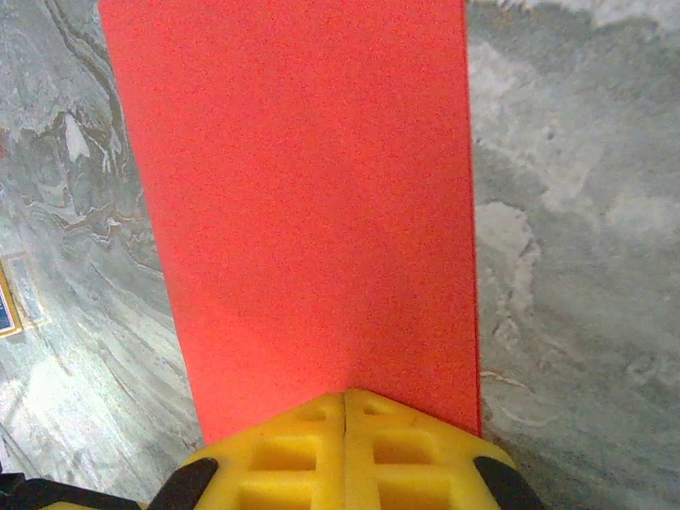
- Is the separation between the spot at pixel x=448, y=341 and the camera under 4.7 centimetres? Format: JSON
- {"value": false}
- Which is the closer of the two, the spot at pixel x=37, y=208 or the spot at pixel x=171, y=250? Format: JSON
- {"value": "spot at pixel x=171, y=250"}
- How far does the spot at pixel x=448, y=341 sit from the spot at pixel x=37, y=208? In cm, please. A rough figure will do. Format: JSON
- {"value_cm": 23}
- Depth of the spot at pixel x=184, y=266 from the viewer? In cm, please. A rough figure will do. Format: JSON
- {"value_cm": 13}
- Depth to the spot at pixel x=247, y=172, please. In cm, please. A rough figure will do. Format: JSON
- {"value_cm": 10}
